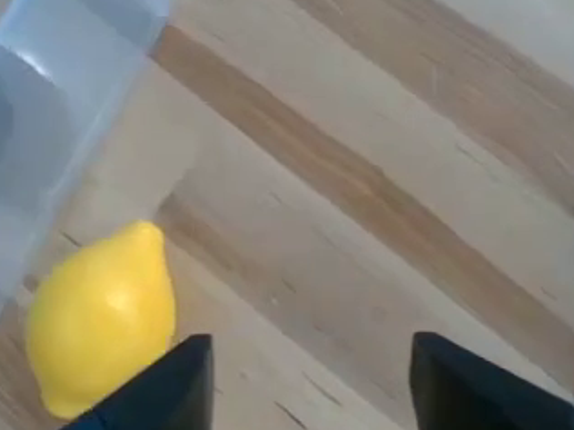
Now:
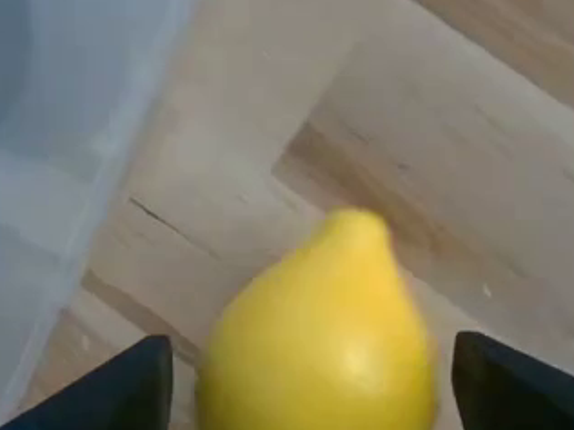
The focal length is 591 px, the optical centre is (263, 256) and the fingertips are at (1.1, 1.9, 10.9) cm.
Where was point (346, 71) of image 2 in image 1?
[198, 165]
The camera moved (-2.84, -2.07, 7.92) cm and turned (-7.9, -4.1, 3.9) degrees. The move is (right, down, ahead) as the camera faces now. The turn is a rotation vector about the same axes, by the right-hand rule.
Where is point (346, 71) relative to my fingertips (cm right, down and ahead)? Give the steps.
Match in image 1: (198, 165)
Lens distortion: small
Without the rotation = (198, 165) rotated by (7.9, 4.1, -3.9) degrees = (230, 83)
Shift in x = 230 - 346 = -116 px
Pixels from centre = 230 - 263 = -33 px
Depth = (focal length * move right - pixels from centre * move ahead) / shift = (591 * (-2.84) - (-33) * 7.92) / (-116) = (-1678.44 - (-261.36)) / (-116) = -1417.08 / (-116) = 12.2 cm
Right of the camera = (x - centre x) * depth / focal length = (346 - 263) * 12.2 / 591 = 1.7 cm
Down from the camera = (y - centre y) * depth / focal length = (71 - 256) * 12.2 / 591 = -3.8 cm
Offset = (right, down, depth) - fingertips = (1.7, -3.8, 12.2) - (1.1, 1.9, 10.9) = (0.6, -5.7, 1.3) cm
Would closing now pinch that exact spot? no
